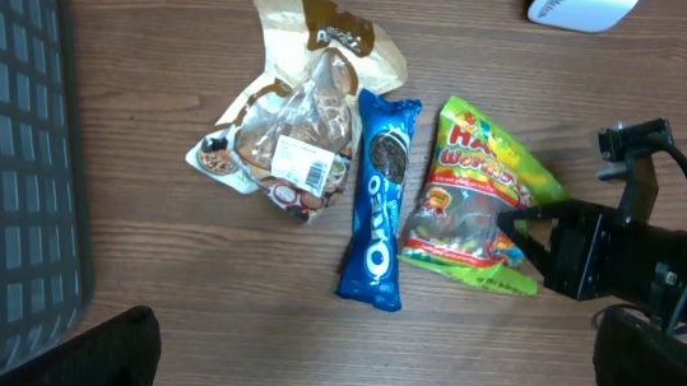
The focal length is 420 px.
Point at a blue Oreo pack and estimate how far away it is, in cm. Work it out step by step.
Pixel: (367, 284)
Opposite edges: (368, 302), (391, 102)
Apparent size = sqrt((391 - 368)^2 + (302 - 102)^2) = 201 px
Real size ≈ 18.0 cm
Depth = focal length * real size / apparent size = 420 * 18.0 / 201 = 37.6 cm
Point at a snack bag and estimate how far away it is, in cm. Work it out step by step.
Pixel: (487, 178)
Opposite edges: (463, 280), (509, 137)
Apparent size = sqrt((509 - 463)^2 + (280 - 137)^2) = 150 px
Real size ≈ 14.0 cm
Depth = focal length * real size / apparent size = 420 * 14.0 / 150 = 39.2 cm
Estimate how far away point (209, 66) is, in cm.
40.1
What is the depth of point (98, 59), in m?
0.394
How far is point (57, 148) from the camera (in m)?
0.330
